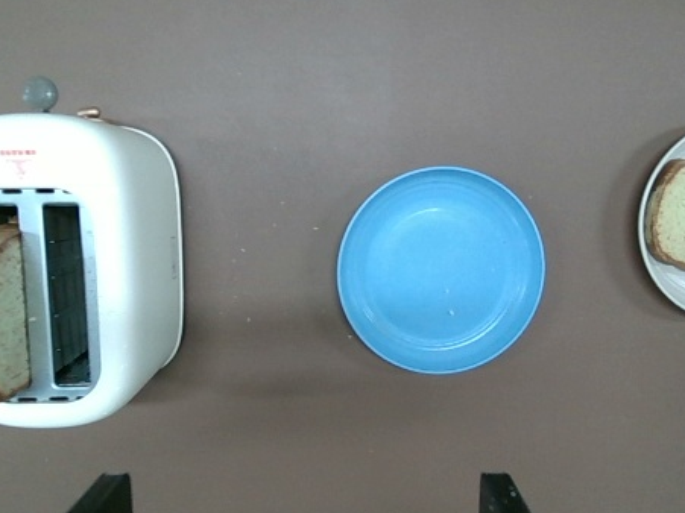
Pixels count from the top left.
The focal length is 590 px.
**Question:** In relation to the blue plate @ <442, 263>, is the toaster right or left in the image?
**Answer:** left

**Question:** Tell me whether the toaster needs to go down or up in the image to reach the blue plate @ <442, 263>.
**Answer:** down

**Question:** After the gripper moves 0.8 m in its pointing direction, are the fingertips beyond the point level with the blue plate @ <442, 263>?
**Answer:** yes

